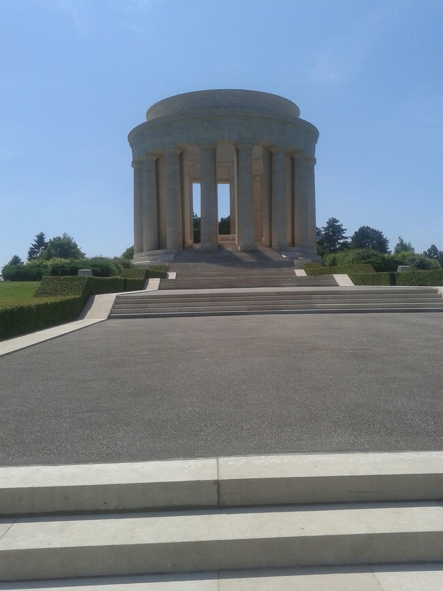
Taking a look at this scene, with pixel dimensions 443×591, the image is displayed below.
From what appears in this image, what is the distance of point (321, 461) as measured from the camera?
393 centimetres

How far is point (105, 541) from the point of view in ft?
10.6

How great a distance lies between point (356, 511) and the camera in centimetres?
353

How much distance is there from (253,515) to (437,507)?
1.41 meters

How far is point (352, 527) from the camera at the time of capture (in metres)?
3.32

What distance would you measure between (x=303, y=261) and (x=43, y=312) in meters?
26.4

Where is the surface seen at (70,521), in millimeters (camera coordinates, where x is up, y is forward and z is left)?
(-1687, 3512, 1128)

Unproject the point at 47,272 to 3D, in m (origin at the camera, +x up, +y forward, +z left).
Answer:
(1.57, 31.62, 11.68)

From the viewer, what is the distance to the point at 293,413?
5.36 meters

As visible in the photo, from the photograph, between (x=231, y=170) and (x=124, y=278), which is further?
(x=231, y=170)

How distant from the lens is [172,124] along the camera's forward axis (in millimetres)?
42000

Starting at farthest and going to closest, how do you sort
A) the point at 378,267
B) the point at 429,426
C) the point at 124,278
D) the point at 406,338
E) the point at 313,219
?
the point at 313,219
the point at 378,267
the point at 124,278
the point at 406,338
the point at 429,426

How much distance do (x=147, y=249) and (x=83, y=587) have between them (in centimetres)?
4355

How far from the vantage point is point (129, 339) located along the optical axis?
12078mm

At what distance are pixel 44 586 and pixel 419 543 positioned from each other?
2.56 meters

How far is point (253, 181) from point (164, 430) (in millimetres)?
45184

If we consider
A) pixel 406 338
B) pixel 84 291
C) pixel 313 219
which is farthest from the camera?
pixel 313 219

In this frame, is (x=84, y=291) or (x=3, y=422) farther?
(x=84, y=291)

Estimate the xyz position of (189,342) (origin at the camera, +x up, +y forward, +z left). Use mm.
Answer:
(-1107, 11008, 740)

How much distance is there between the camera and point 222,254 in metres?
41.4

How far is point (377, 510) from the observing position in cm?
353

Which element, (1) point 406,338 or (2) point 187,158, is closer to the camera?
(1) point 406,338

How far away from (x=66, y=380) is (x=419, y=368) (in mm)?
5603
